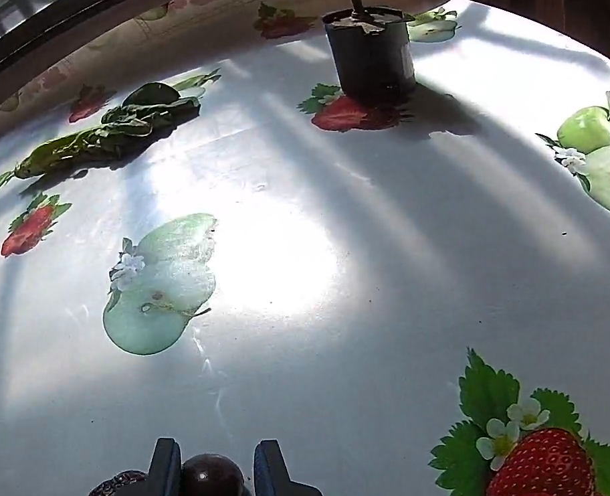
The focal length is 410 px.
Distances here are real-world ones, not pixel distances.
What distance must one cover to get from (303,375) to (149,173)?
0.651ft

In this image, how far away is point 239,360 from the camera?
0.500ft

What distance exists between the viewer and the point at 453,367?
0.133 metres

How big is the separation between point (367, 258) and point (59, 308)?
0.166 meters

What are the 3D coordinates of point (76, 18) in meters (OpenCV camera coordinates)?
(-0.569, -0.692, 0.900)

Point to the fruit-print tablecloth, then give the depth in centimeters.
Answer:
(285, 297), 17.0 centimeters

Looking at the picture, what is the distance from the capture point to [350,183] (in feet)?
0.705

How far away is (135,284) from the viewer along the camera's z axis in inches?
7.70

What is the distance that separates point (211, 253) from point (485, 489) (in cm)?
15.8

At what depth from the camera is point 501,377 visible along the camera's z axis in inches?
4.99

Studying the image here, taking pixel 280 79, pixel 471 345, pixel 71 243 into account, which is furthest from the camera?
pixel 280 79

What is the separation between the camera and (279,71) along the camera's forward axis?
355mm

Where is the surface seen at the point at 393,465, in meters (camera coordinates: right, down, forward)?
(0.031, 0.065, 0.113)

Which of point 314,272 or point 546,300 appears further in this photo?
point 314,272

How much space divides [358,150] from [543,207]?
0.353ft

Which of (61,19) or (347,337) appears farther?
(61,19)

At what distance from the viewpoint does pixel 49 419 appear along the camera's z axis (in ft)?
0.481

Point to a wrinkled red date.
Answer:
(111,492)

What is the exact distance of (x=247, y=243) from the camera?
198 millimetres

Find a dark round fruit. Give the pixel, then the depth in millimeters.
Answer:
[211, 488], 99 millimeters
